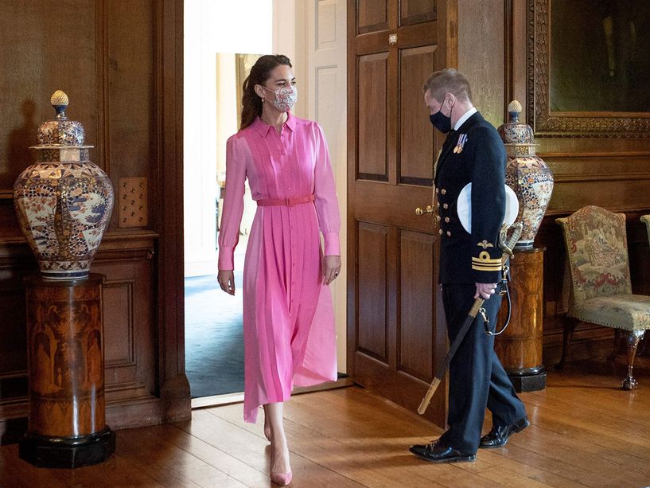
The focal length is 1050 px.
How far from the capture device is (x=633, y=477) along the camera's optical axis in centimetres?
418

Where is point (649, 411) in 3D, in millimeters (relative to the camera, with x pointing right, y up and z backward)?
(1595, -826, -5208)

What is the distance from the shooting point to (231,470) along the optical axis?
4272mm

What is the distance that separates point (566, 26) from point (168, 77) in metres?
2.49

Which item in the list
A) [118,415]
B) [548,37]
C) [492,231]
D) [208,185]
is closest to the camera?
[492,231]

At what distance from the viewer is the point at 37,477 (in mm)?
4181

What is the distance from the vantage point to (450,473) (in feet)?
13.9

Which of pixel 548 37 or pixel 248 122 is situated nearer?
pixel 248 122

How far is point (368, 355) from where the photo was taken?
5.60 m

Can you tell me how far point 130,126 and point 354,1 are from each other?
143cm

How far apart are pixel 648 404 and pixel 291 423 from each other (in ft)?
6.02

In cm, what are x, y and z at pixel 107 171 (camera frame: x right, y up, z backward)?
(-101, 34, -483)

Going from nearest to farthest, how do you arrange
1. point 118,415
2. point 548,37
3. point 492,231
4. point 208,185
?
1. point 492,231
2. point 118,415
3. point 548,37
4. point 208,185

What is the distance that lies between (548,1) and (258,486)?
3.38m

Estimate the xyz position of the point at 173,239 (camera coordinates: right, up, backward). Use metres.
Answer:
(-0.73, 0.02, -5.05)

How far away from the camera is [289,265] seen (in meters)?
4.16

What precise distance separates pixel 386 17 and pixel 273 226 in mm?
1590

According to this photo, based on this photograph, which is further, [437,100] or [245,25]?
[245,25]

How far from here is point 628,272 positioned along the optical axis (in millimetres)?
6194

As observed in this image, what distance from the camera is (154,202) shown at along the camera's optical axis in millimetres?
4986

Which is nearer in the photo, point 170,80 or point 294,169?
point 294,169

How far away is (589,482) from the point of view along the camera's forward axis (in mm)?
4120

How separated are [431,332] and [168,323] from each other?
126 cm
